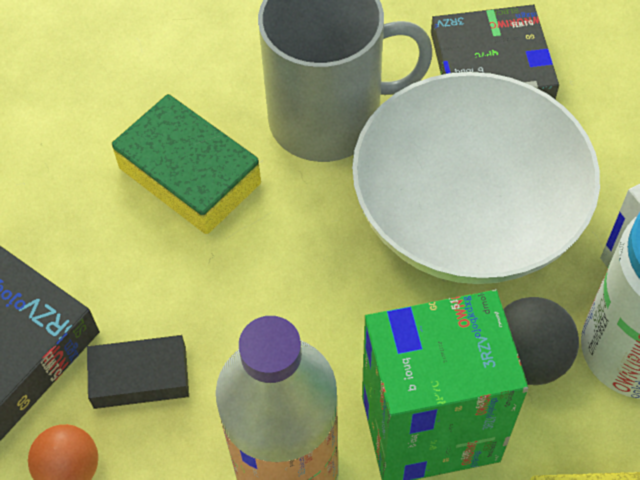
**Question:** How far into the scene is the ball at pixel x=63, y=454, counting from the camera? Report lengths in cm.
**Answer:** 66.1

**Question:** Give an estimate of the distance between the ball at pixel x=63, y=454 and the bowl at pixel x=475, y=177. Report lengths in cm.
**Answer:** 34.8

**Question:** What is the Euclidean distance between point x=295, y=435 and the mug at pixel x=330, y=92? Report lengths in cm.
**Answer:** 27.2

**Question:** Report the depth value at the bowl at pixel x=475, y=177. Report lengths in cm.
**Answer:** 80.0

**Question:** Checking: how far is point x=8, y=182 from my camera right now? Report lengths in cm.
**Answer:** 81.1

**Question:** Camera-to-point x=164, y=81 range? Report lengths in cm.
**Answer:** 85.5

